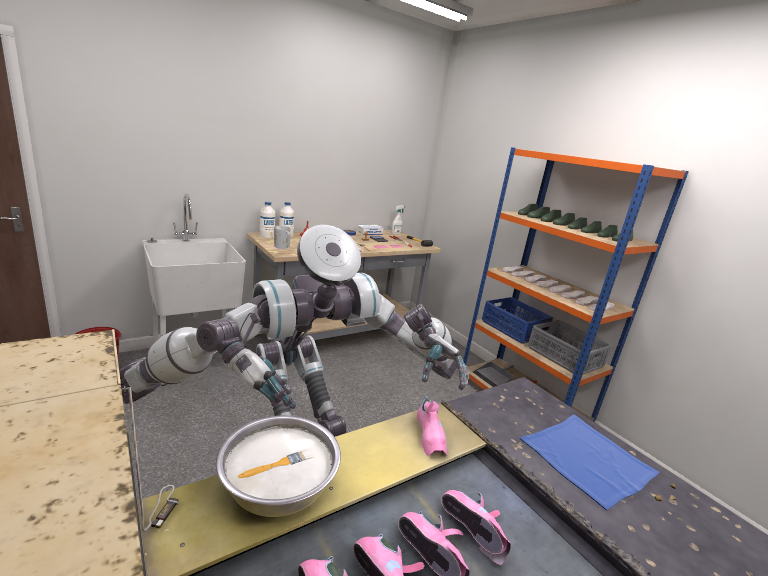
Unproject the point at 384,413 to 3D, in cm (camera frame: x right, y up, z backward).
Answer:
(0.3, -85.6, -283.0)

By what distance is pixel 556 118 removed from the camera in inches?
116.30

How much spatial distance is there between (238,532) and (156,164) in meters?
2.597

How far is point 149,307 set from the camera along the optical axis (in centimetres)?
311.0

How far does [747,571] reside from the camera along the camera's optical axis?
42.16 inches

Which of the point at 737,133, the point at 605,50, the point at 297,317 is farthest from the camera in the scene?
the point at 605,50

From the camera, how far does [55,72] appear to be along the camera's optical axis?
2.372m

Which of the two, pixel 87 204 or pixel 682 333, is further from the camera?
pixel 87 204

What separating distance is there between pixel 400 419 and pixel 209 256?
7.347ft

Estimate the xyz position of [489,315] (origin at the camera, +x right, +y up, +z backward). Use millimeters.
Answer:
(821, -214, -3228)

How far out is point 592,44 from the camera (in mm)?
2700

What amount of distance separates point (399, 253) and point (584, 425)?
6.894ft

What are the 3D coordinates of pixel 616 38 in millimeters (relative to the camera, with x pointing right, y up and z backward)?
(1444, 1549, -2576)

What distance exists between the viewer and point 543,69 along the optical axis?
3003 millimetres

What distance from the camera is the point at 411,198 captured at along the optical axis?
4.083 metres

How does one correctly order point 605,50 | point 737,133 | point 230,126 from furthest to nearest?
point 230,126
point 605,50
point 737,133

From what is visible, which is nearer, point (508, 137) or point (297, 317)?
point (297, 317)

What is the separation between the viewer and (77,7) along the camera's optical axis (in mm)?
2326

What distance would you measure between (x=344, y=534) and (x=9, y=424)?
76.0cm

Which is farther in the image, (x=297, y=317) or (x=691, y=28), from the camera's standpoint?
(x=691, y=28)

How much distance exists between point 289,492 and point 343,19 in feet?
10.795

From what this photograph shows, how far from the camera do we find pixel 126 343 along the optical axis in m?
3.099

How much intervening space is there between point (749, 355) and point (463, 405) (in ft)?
5.637
